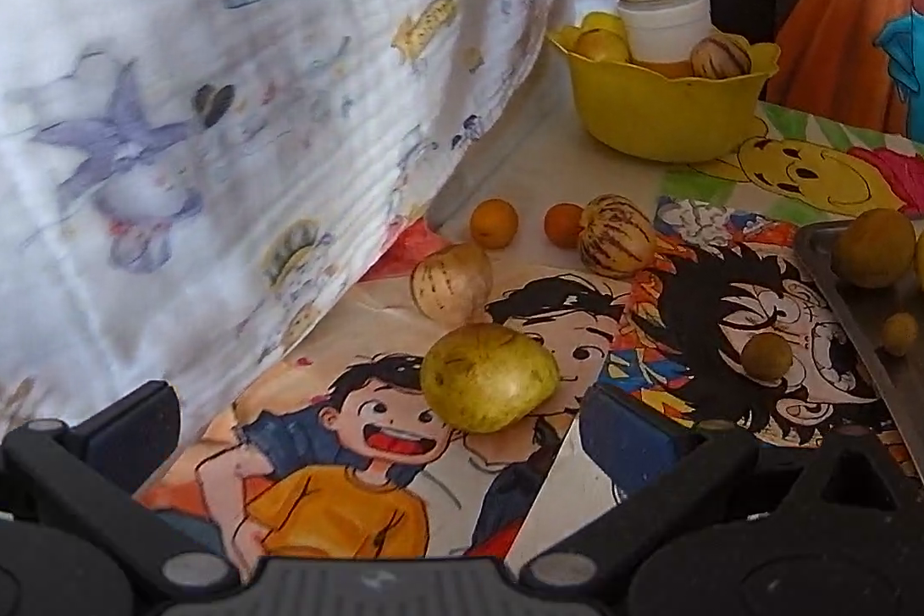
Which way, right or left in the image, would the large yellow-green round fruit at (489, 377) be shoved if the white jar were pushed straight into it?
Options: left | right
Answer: left
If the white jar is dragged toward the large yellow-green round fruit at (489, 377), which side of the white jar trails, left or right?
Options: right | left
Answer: right
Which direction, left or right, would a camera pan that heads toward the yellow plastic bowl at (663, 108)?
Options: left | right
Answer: right
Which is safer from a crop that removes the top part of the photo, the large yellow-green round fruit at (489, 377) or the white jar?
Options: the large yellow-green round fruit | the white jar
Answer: the large yellow-green round fruit
